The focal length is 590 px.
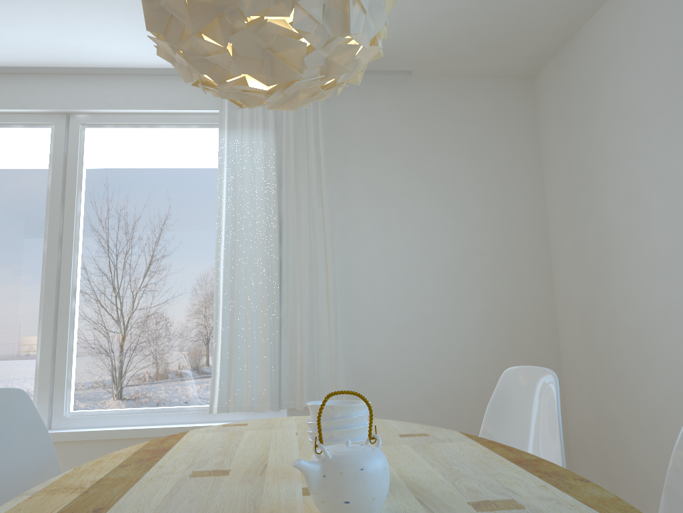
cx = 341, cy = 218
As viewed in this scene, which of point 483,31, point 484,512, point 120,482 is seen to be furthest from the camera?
point 483,31

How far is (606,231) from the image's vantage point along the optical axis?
313 centimetres

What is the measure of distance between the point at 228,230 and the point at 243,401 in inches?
39.3

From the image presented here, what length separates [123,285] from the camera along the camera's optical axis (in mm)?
3616

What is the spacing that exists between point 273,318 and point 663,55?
240 cm

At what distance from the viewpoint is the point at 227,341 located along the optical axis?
136 inches

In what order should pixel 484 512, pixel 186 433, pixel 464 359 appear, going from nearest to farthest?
1. pixel 484 512
2. pixel 186 433
3. pixel 464 359

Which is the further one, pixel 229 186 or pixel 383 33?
pixel 229 186

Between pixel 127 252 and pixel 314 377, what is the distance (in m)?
1.38

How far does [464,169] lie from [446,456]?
2.59m

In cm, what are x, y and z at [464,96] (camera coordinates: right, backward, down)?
(82, -395, -82)

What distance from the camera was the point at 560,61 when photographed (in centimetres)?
363

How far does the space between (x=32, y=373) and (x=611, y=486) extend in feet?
10.8

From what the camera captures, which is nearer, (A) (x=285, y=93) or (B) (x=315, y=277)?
(A) (x=285, y=93)

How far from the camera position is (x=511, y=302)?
12.2 ft

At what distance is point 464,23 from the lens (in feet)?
10.7

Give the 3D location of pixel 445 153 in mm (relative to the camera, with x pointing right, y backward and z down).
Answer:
(679, -3863, -426)

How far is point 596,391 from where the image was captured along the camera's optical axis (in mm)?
3258

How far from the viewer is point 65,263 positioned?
141 inches

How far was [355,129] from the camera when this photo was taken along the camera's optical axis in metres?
3.84

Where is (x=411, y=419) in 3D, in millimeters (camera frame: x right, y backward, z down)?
(420, -3523, 1196)

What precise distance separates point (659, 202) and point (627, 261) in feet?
1.29

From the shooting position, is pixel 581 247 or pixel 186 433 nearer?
pixel 186 433
